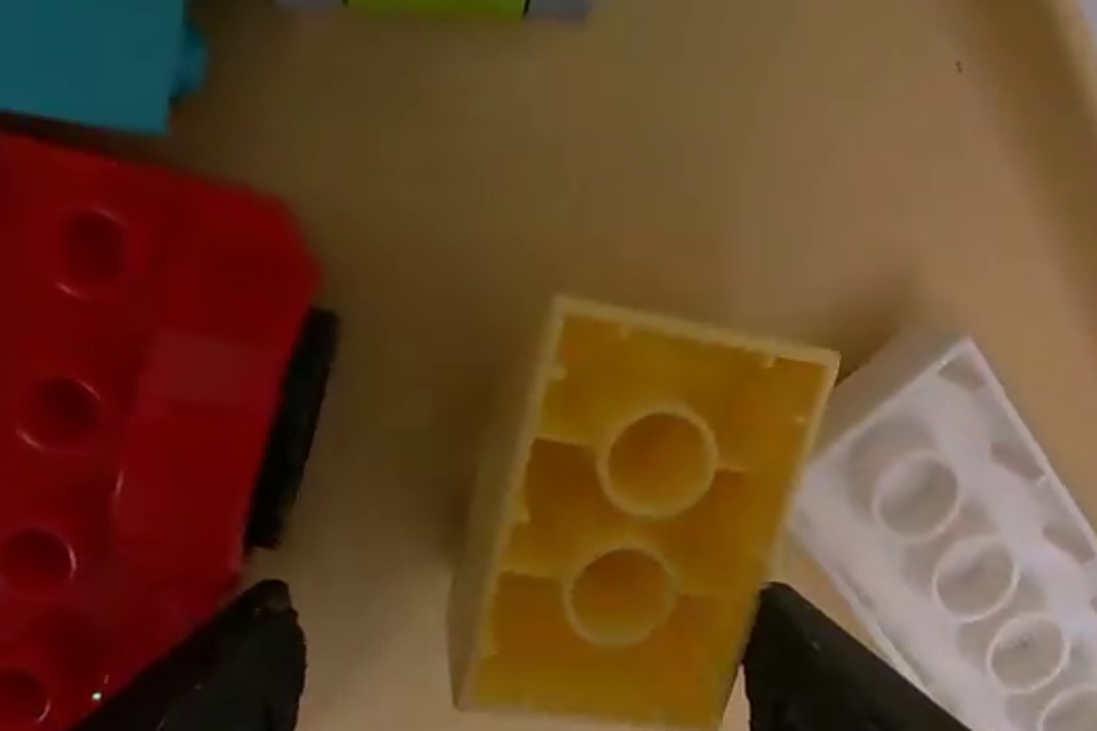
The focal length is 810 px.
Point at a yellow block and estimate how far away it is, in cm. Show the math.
Pixel: (638, 472)
Edges: (562, 713), (690, 325)
Size in pixels = √((690 - 562)² + (713 - 325)²) = 409 px
Physical size ≈ 4.4 cm
Distance from the camera = focal length × physical size / size in pixels = 810 × 4.4 / 409 = 8.7 cm
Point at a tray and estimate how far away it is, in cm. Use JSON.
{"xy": [823, 127], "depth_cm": 10.3}
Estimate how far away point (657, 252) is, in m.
0.105
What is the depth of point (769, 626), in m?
0.087
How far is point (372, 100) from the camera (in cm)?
9.7
